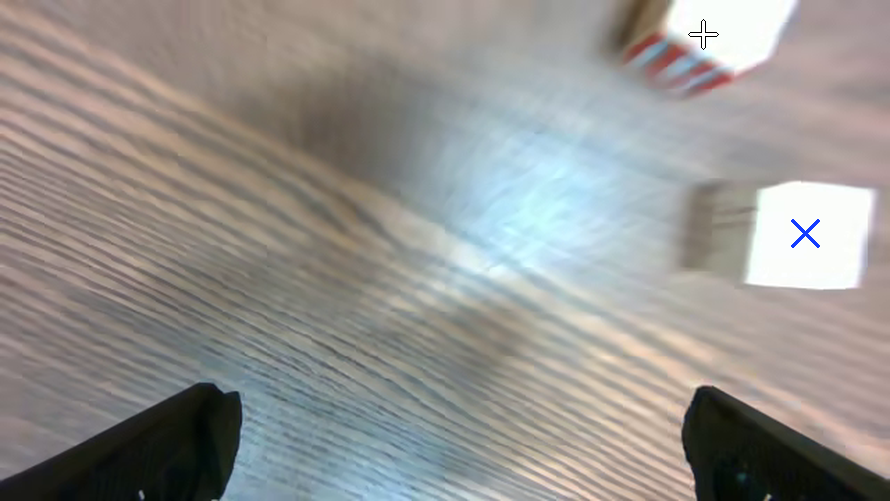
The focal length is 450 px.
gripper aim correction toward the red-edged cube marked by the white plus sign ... 0.074m to the right / 0.072m up
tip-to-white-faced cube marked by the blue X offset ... 0.112m to the right / 0.017m up / 0.056m forward
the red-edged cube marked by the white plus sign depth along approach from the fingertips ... 0.073m
